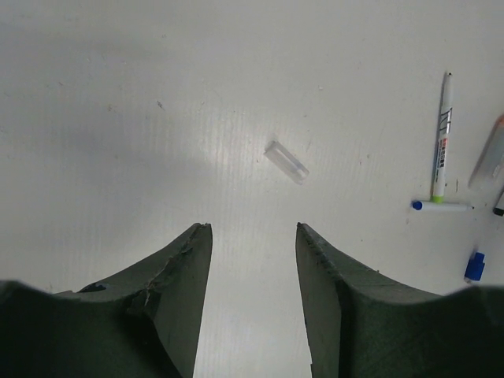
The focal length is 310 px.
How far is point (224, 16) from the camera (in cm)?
23.1
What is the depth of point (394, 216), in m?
0.323
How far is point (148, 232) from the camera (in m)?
0.250
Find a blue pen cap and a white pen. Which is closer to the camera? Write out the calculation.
Blue pen cap: pixel (475, 265), depth ≈ 36.7 cm
White pen: pixel (445, 117), depth ≈ 30.8 cm
Compare the depths: 30.8 < 36.7
Closer to the camera: white pen
